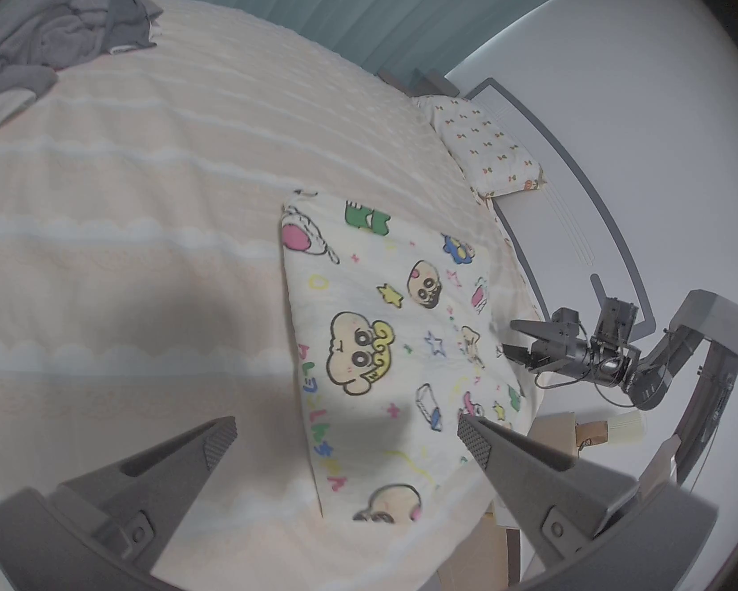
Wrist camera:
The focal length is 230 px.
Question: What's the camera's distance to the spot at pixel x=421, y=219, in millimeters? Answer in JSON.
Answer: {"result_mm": 344}

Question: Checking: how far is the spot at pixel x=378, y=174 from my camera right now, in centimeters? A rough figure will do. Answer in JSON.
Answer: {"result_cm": 32}

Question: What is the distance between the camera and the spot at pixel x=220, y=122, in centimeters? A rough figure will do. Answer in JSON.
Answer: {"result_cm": 17}

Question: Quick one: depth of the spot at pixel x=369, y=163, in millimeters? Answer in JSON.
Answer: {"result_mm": 318}

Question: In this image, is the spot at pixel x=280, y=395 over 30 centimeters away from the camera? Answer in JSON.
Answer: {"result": false}

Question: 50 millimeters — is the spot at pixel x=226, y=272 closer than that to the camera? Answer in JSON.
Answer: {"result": false}

